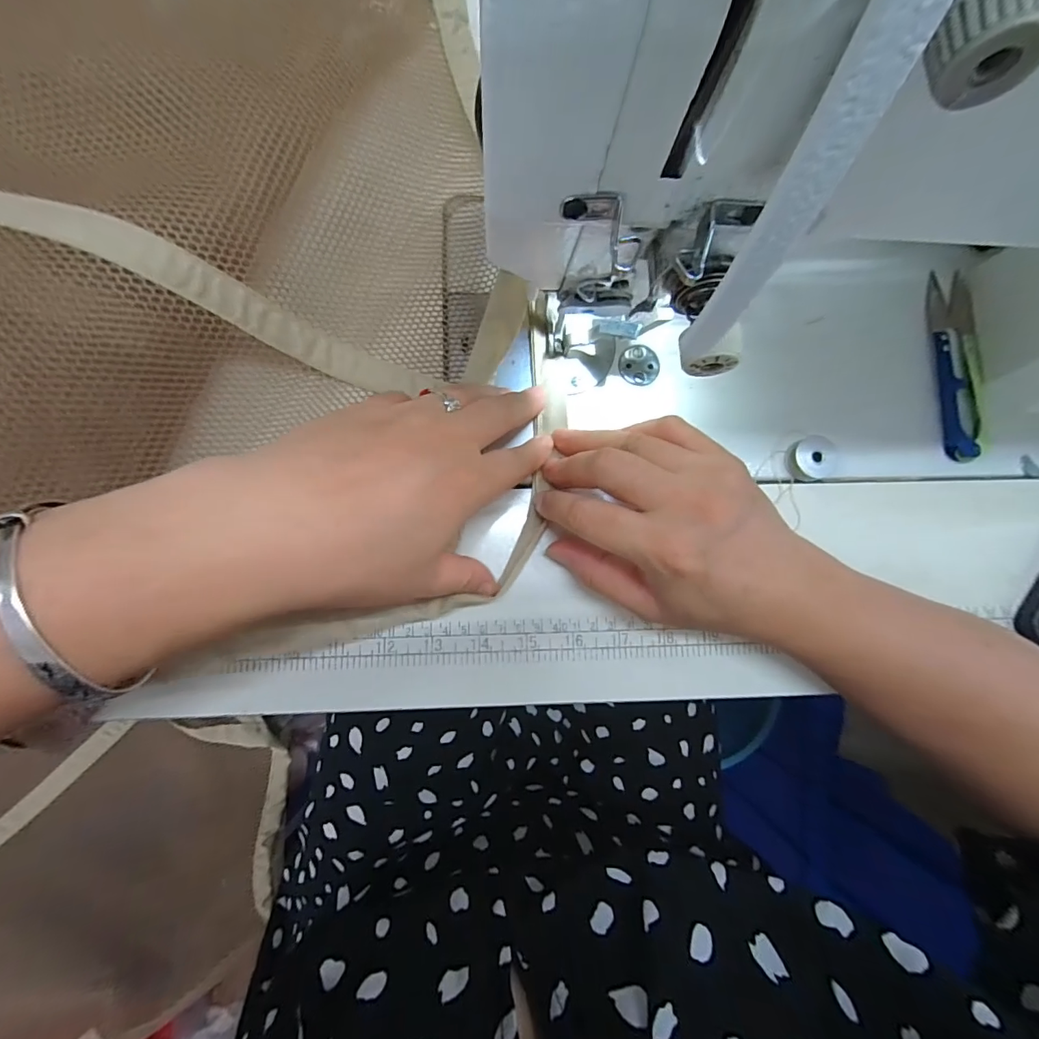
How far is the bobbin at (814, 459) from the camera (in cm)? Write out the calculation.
Edge pixels: (785, 458), (837, 458)
True size ≈ 3.0 cm
Size in the image = 837 − 785 = 52 px
Focal length ≈ 470 px
Depth = focal length × true size / size in the image = 470 × 3.0 / 52 = 27.1 cm
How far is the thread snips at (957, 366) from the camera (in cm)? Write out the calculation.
Edge pixels: (935, 272), (959, 463)
True size ≈ 11.7 cm
Size in the image = √((959 − 935)² + (463 − 272)²) = 193 px
Depth = focal length × true size / size in the image = 470 × 11.7 / 193 = 28.5 cm
